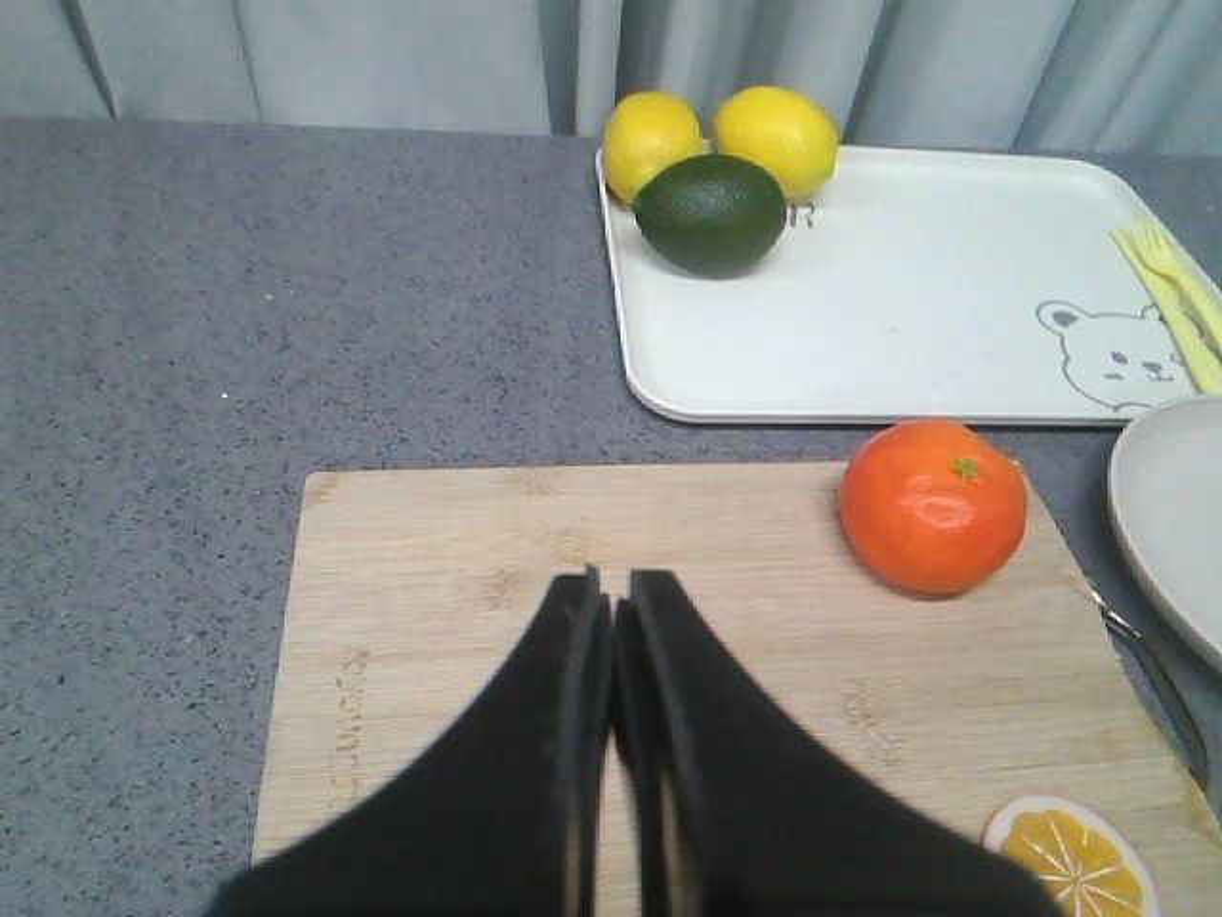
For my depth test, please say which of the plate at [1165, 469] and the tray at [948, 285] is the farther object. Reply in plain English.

Between the plate at [1165, 469] and the tray at [948, 285], the more distant from the lens is the tray.

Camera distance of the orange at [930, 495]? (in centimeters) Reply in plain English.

Seen from the camera, the orange at [930, 495] lies at a depth of 36.3 cm.

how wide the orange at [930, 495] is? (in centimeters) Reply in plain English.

Measured across, the orange at [930, 495] comes to 6.8 cm.

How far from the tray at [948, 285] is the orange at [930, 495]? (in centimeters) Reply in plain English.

The 3D distance between the orange at [930, 495] and the tray at [948, 285] comes to 24.9 cm.

